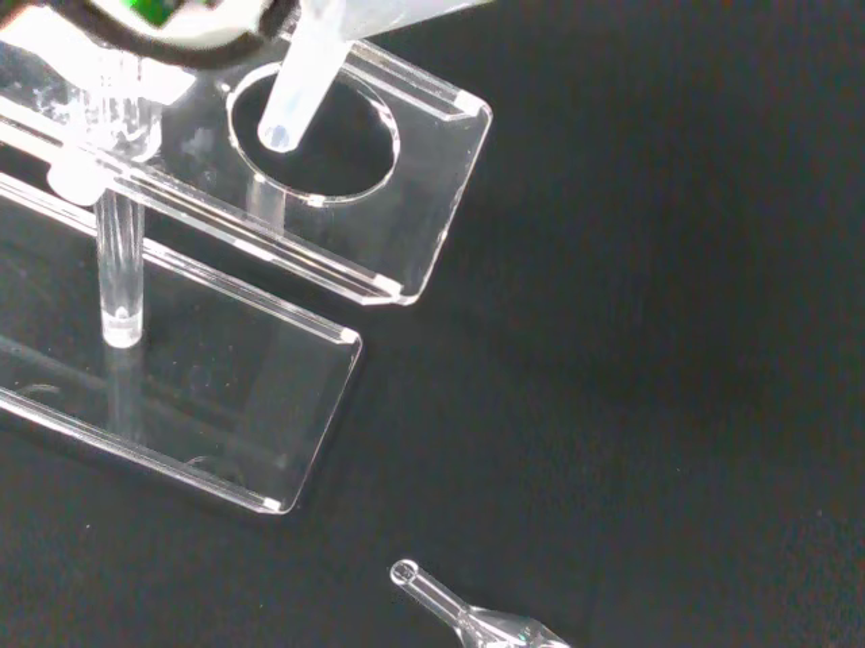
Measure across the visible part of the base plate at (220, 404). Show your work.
Real size ≈ 9.9 cm
Edge pixels: (101, 448), (183, 257)
Apparent size = √((183 - 101)² + (448 - 257)²) = 208 px
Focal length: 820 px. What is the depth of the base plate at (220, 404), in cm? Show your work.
Distance = focal length · real size / apparent size = 820 · 9.9 / 208 = 39.0 cm
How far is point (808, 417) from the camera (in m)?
0.48
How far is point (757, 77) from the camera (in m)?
0.61
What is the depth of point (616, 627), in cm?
38.6
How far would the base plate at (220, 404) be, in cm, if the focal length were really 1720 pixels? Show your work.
Distance = focal length · real size / apparent size = 1720 · 9.9 / 208 = 81.9 cm
